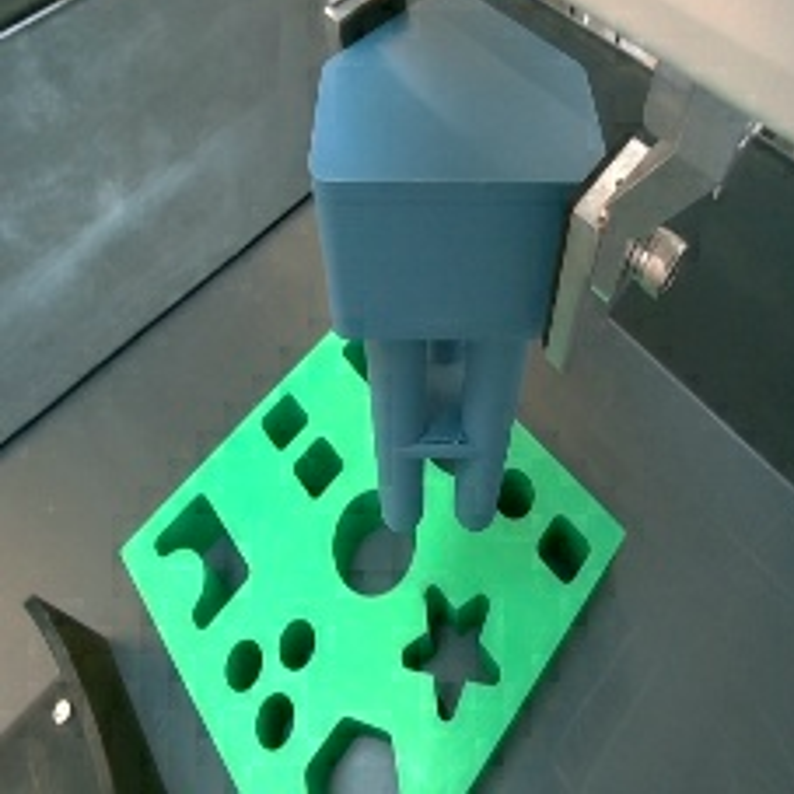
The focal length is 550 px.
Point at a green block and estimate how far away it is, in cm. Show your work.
Location: (295, 648)
Edges: (218, 452), (505, 728)
Size in pixels = sqrt((505 - 218)^2 + (728 - 452)^2) = 398 px
Physical size ≈ 22.8 cm
Distance = focal length * physical size / size in pixels = 550 * 22.8 / 398 = 31.5 cm
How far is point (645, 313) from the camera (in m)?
0.436
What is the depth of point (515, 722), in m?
0.305
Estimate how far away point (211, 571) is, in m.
0.351
